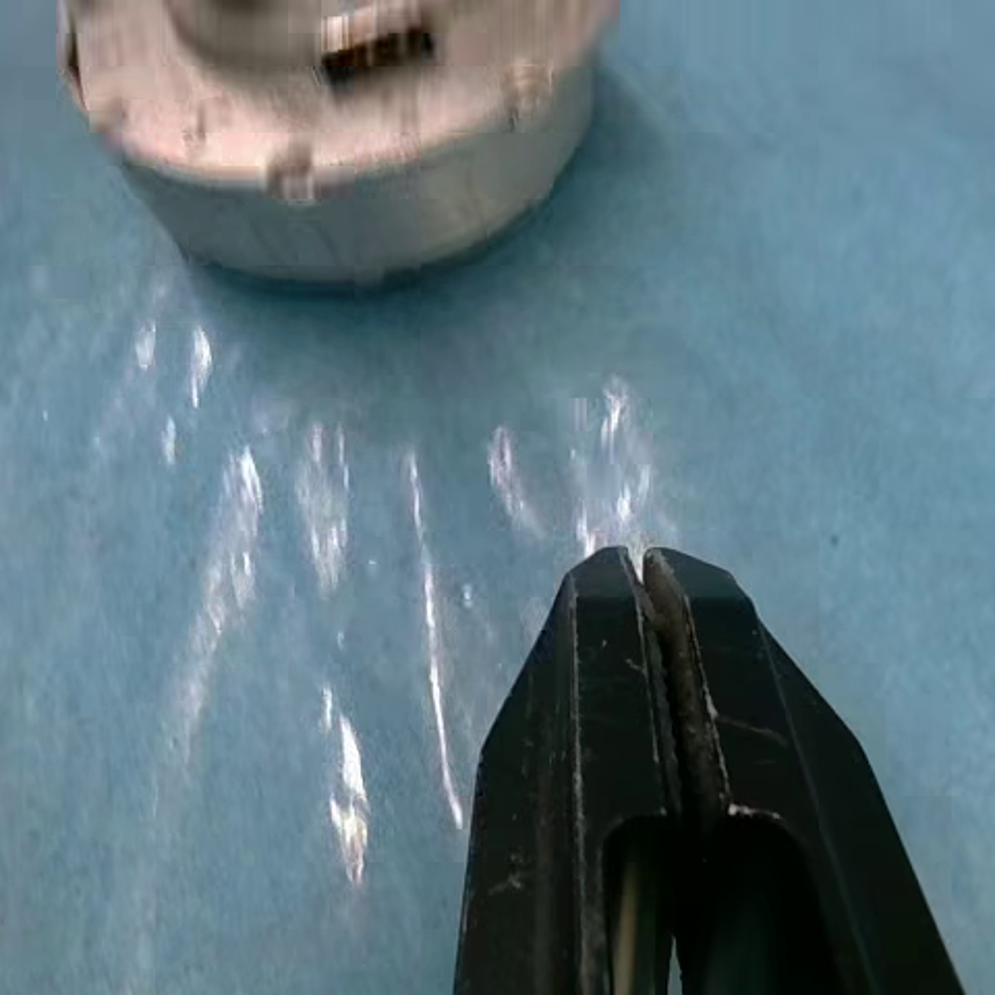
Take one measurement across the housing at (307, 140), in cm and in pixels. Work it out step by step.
Actual size ≈ 8.0 cm
Edges: (104, 140), (579, 140)
Apparent size = 579 - 104 = 475 px
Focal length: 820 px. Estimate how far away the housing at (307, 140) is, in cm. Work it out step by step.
Distance from the camera = focal length · actual size / apparent size = 820 · 8.0 / 475 = 13.8 cm
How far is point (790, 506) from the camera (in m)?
0.128
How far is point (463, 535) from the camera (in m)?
0.130
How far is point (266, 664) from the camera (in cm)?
12.3
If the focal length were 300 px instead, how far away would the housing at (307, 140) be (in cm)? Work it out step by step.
Distance from the camera = focal length · actual size / apparent size = 300 · 8.0 / 475 = 5.1 cm
